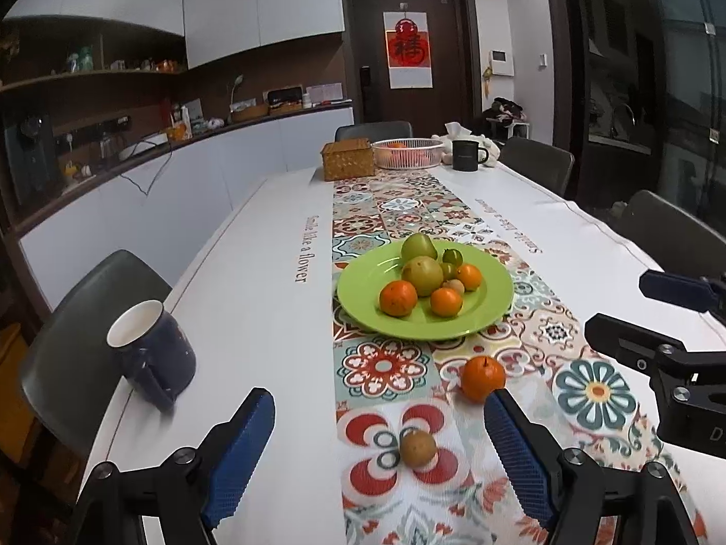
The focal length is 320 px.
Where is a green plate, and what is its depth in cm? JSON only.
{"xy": [361, 282], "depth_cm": 40.5}
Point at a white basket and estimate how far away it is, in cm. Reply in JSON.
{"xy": [421, 152], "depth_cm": 91.1}
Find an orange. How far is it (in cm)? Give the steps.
Position in the image: (398, 296)
Edge pixels: (379, 298), (417, 298)
Span in the image = 417 - 379 = 38 px
Actual span ≈ 4.1 cm
Depth = focal length * actual span / span in the image = 320 * 4.1 / 38 = 34.5 cm
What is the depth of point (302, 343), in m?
0.345
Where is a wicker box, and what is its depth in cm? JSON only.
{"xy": [347, 159], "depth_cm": 87.8}
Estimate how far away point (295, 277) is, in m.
0.461
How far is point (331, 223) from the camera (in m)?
0.623
